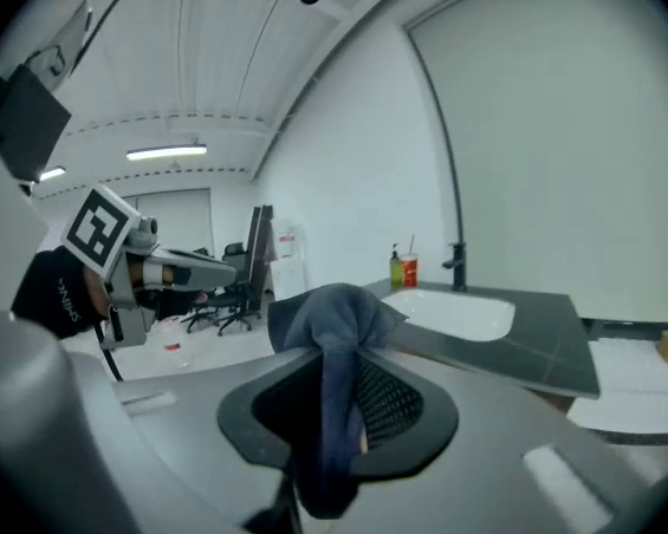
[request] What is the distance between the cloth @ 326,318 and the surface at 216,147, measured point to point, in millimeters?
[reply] about 3642 mm
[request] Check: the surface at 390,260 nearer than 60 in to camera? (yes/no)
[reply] yes
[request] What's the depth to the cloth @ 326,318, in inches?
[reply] about 3.9 in
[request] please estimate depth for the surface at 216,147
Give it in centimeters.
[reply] about 233.9 cm
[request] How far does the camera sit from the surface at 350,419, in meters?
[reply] about 0.091 m
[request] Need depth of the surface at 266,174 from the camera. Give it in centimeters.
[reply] about 279.0 cm
